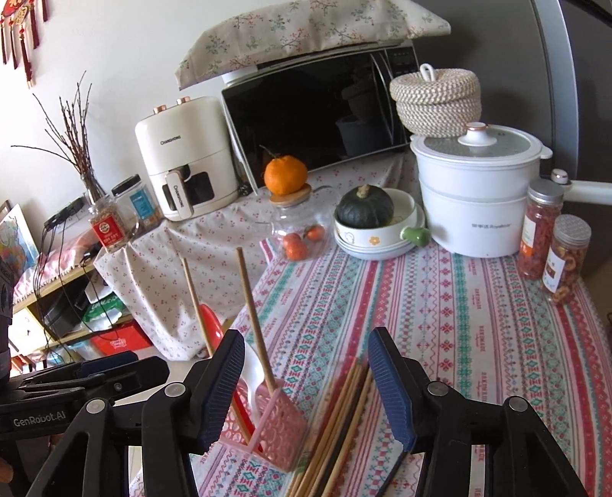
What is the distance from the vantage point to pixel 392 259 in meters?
0.495

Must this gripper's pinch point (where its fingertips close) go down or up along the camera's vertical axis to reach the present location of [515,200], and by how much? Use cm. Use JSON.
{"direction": "up", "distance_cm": 12.0}

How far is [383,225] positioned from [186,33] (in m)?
0.857

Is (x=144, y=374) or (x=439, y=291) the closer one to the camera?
(x=144, y=374)

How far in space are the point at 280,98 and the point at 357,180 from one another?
284 mm

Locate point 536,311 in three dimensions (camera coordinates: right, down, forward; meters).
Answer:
(0.327, 0.076, 0.302)

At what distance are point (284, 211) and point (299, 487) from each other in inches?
17.99

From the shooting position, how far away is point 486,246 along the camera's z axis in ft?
1.282

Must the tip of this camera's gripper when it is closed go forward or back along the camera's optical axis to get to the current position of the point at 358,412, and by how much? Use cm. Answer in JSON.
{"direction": "forward", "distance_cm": 15.8}

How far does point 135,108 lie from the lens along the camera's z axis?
0.732 metres

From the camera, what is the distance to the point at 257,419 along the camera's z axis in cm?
24.2

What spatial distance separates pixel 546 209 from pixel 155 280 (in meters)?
0.890

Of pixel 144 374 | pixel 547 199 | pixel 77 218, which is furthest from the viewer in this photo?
pixel 77 218

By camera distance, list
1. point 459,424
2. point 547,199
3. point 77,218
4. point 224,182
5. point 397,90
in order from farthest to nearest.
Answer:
1. point 77,218
2. point 224,182
3. point 397,90
4. point 547,199
5. point 459,424

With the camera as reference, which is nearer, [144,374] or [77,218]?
[144,374]

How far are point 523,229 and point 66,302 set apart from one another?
4.288ft

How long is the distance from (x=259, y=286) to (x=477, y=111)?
1.707 ft

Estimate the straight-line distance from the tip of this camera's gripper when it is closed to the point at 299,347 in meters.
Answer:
0.283

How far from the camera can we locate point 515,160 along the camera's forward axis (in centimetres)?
29.7

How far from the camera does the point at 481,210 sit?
0.359 m

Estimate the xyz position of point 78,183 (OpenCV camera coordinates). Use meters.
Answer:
(-0.884, -0.285, 0.804)

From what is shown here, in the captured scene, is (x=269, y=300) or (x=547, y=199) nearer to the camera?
(x=547, y=199)

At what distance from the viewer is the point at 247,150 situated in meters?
0.580

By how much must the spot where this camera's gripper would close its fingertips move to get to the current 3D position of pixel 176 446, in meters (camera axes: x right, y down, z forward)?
(-0.032, 0.009, -0.078)

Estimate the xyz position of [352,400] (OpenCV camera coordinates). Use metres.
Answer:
(0.053, 0.169, 0.303)

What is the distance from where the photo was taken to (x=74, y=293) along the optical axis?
30.51 inches

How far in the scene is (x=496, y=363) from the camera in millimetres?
275
